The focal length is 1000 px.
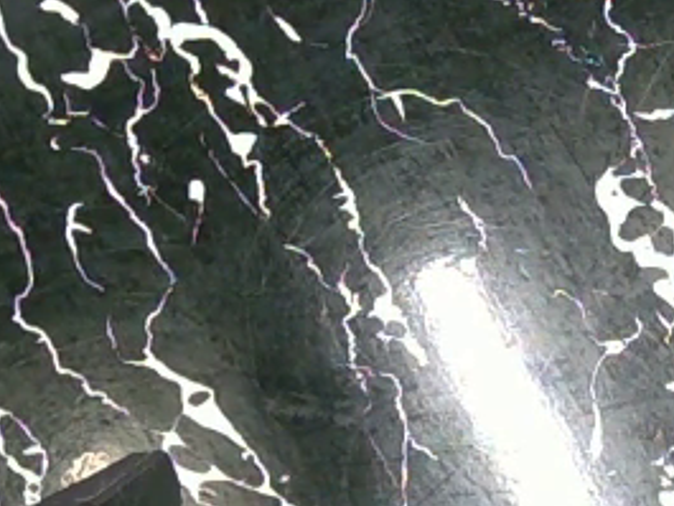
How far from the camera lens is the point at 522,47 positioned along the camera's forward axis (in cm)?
33.5

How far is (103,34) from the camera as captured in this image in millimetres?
329

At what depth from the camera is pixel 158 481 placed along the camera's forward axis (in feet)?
0.478

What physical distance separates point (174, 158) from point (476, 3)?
0.364ft

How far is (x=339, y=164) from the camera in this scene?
33.0 cm

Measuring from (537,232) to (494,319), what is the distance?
33 millimetres

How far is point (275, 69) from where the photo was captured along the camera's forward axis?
13.01 inches

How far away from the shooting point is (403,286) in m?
0.328

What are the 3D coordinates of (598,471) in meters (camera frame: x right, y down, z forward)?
(0.090, 0.075, 0.327)

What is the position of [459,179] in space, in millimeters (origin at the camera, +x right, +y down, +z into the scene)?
(41, -24, 331)

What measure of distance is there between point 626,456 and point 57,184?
206mm

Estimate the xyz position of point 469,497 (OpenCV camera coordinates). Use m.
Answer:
(0.044, 0.082, 0.325)

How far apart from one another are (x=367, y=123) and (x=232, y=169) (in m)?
0.046

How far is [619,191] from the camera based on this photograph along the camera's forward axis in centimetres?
33.4

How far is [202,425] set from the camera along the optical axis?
0.322m

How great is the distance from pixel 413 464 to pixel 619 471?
0.072m

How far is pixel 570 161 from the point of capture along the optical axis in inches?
13.13

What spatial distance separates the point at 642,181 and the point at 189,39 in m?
0.156
